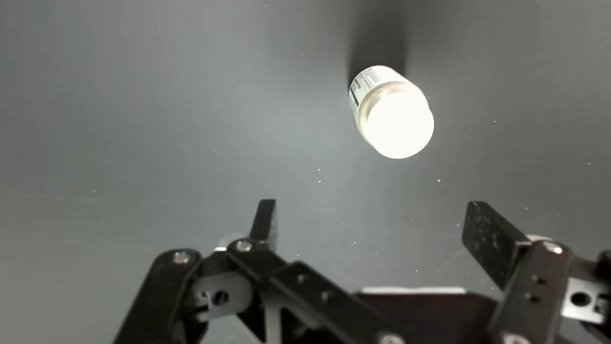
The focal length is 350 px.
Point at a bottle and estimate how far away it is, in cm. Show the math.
Position in the image: (393, 115)
Edges: (356, 124), (426, 98)
Size in pixels = √((426 − 356)² + (124 − 98)²) = 75 px
Real size ≈ 4.9 cm
Depth = focal length × real size ÷ size in pixels = 350 × 4.9 ÷ 75 = 22.9 cm
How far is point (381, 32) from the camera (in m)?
0.300
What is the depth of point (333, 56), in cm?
30.9
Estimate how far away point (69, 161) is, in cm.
35.5
